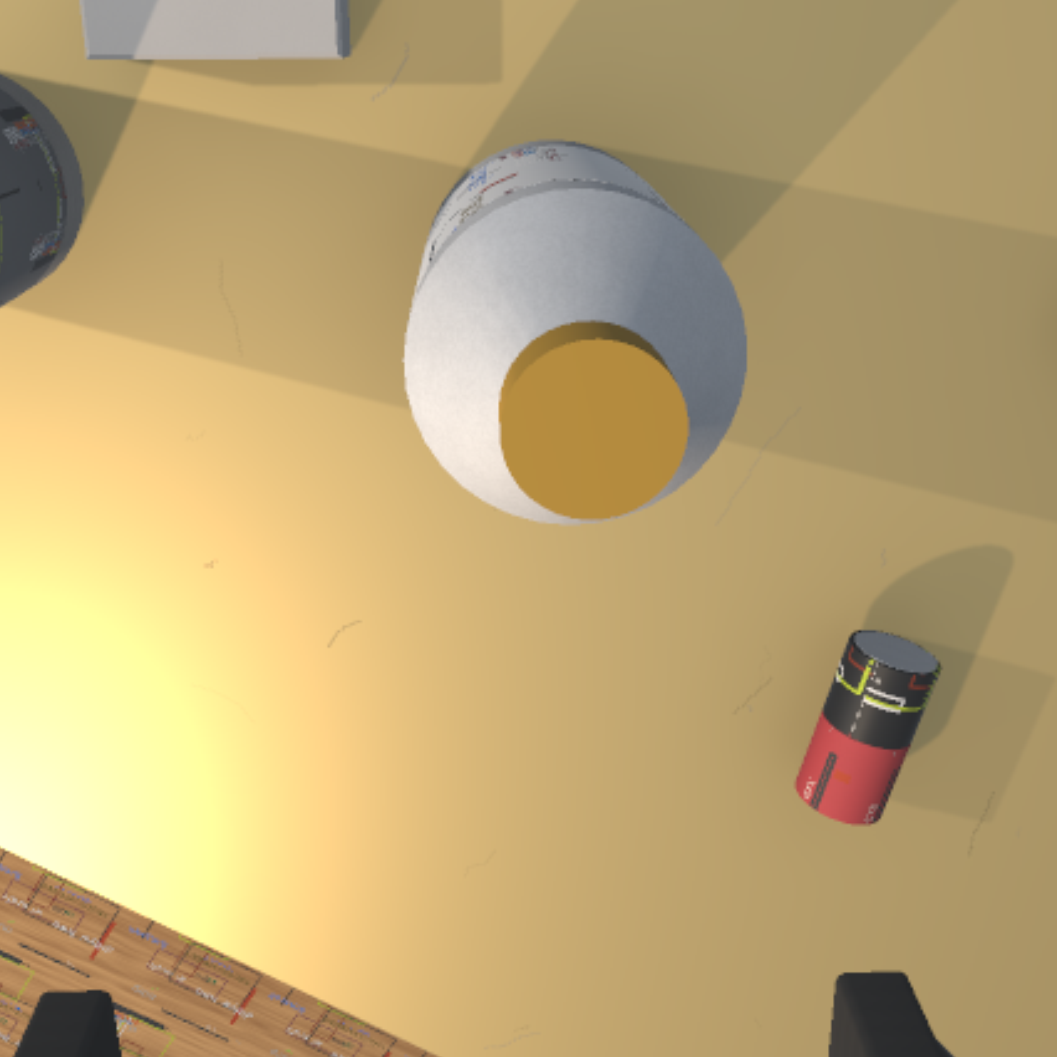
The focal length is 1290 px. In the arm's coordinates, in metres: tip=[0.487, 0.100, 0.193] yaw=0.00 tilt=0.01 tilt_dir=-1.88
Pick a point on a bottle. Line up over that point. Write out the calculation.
Bottle: at (569, 338)
Going straight down, the gripper lands at: (477, 421)
Gap right in the picture ≈ 0.016 m
Gap up in the picture ≈ 0.055 m
Picture right, in the arm's axes = (cos(yaw), sin(yaw)) = (cos(0.00), sin(0.00)) = (1.000, 0.000)
Picture up, in the arm's axes = (-sin(yaw), cos(yaw)) = (0.000, 1.000)
Move = gap right × picture right + gap up × picture up = 0.016 × (1.000, 0.000) + 0.055 × (0.000, 1.000) = (0.016, 0.055) m
Goal = tip + move = (0.487, 0.100) + (0.016, 0.055) = (0.503, 0.155) m
Distance to move = √(0.016² + 0.055²) = 0.057 m
Lined up to begin with (within 0.02 m)? 0.057 ≥ 0.02, so no
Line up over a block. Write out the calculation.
Block: at (214, 11)
Going straight down, the gripper lands at: (477, 421)
Gap right in the picture ≈ -0.056 m
Gap up in the picture ≈ 0.104 m
Picture right, in the arm's axes = (cos(yaw), sin(yaw)) = (cos(0.00), sin(0.00)) = (1.000, 0.000)
Picture up, in the arm's axes = (-sin(yaw), cos(yaw)) = (0.000, 1.000)
Move = gap right × picture right + gap up × picture up = -0.056 × (1.000, 0.000) + 0.104 × (0.000, 1.000) = (-0.056, 0.104) m
Goal = tip + move = (0.487, 0.100) + (-0.056, 0.104) = (0.431, 0.204) m
Distance to move = √((-0.056)² + 0.104²) = 0.118 m
Lined up to begin with (within 0.02 m)? 0.118 ≥ 0.02, so no
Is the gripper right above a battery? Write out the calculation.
Battery: at (867, 725)
Going straight down, the gripper lands at: (477, 421)
Gap right in the picture ≈ 0.105 m
Gap up in the picture ≈ -0.082 m
Picture right, in the arm's axes = (cos(yaw), sin(yaw)) = (cos(0.00), sin(0.00)) = (1.000, 0.000)
Picture up, in the arm's axes = (-sin(yaw), cos(yaw)) = (0.000, 1.000)
Move = gap right × picture right + gap up × picture up = 0.105 × (1.000, 0.000) + (-0.082) × (0.000, 1.000) = (0.105, -0.082) m
Goal = tip + move = (0.487, 0.100) + (0.105, -0.082) = (0.592, 0.018) m
Distance to move = √(0.105² + (-0.082)²) = 0.133 m
Lined up (within 0.02 m)? 0.133 ≥ 0.02, so no
